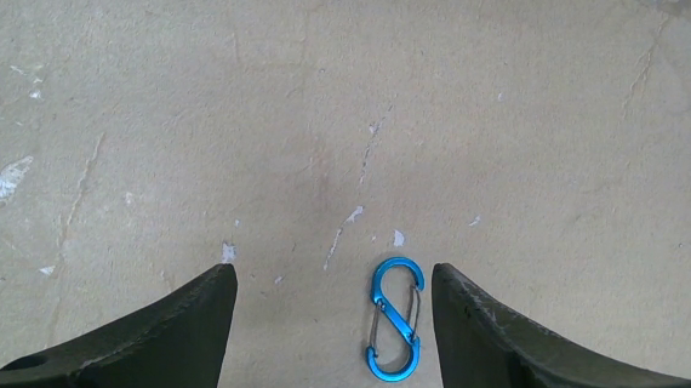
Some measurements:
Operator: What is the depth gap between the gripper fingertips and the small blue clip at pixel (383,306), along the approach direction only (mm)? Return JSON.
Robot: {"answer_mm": 17}
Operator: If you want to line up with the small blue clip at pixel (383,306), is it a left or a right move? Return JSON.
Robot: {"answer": "right"}
